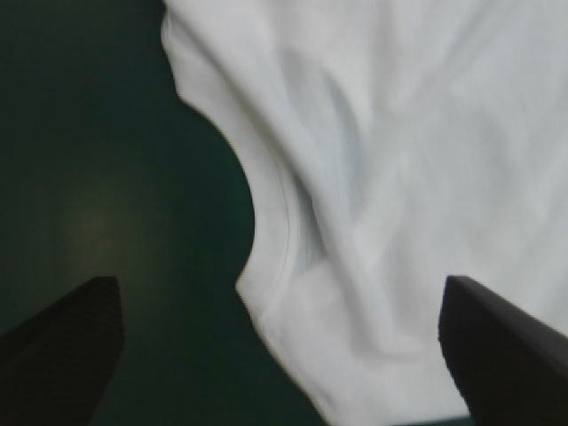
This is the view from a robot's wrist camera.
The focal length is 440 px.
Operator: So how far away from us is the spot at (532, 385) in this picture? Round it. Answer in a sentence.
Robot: From the lens, the spot at (532, 385) is about 8 centimeters away.
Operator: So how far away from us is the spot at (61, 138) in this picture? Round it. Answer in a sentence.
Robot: From the lens, the spot at (61, 138) is about 25 centimeters away.
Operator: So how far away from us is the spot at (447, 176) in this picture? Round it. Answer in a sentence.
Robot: From the lens, the spot at (447, 176) is about 26 centimeters away.
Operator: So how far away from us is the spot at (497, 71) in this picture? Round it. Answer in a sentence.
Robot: From the lens, the spot at (497, 71) is about 25 centimeters away.
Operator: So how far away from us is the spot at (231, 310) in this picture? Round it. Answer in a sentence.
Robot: From the lens, the spot at (231, 310) is about 26 centimeters away.
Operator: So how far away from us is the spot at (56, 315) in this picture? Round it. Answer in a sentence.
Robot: From the lens, the spot at (56, 315) is about 9 centimeters away.
